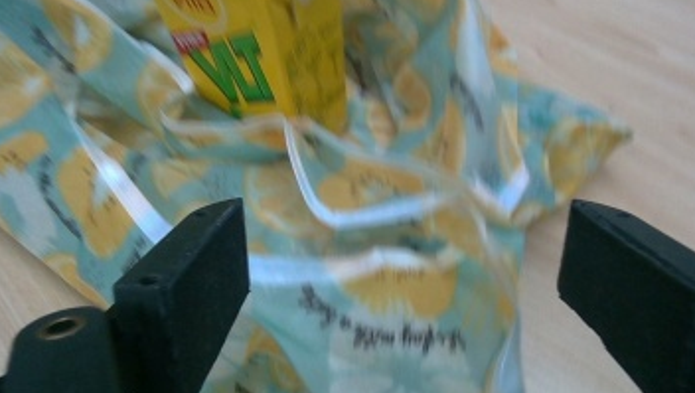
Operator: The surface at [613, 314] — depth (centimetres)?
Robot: The camera is 7.8 centimetres from the surface at [613, 314].
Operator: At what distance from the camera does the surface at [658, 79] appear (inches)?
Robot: Close to 9.6 inches.
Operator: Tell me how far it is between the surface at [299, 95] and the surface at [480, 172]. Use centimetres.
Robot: Around 8.1 centimetres.
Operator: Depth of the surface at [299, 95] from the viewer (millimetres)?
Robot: 179 millimetres or so.
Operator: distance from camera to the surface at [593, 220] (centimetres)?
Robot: Around 8.4 centimetres.
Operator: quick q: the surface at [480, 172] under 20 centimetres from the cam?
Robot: Yep.
